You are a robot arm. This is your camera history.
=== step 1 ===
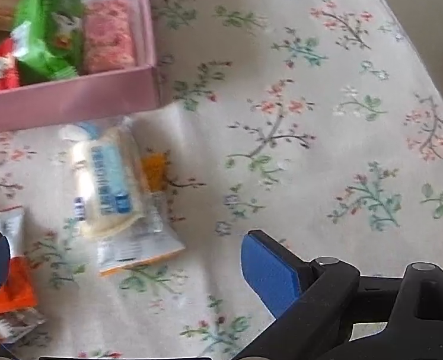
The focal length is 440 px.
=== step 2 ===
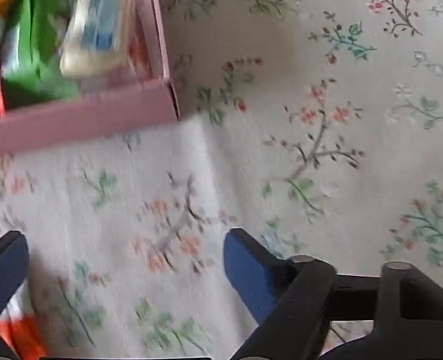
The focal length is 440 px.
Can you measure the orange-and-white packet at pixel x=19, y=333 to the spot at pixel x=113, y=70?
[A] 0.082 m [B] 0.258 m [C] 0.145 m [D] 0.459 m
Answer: [C] 0.145 m
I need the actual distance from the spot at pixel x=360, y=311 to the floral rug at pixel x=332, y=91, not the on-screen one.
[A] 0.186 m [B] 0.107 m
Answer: [A] 0.186 m
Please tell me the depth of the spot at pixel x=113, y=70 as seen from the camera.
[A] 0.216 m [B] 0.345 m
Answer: [A] 0.216 m
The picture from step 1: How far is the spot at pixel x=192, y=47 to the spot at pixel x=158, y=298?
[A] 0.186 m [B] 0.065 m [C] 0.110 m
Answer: [A] 0.186 m
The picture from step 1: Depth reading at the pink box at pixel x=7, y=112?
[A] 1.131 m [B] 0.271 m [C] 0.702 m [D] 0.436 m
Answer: [B] 0.271 m
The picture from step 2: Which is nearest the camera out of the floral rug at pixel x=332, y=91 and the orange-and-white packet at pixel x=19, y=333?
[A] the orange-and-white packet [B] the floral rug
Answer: [A] the orange-and-white packet
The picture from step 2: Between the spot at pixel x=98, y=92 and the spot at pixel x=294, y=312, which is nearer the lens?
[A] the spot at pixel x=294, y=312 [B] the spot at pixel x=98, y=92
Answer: [A] the spot at pixel x=294, y=312
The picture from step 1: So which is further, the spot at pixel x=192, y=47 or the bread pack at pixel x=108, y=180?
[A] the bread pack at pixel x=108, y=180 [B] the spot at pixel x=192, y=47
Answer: [B] the spot at pixel x=192, y=47
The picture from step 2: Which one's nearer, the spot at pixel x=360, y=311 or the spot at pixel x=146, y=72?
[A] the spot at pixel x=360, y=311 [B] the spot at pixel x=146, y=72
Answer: [A] the spot at pixel x=360, y=311
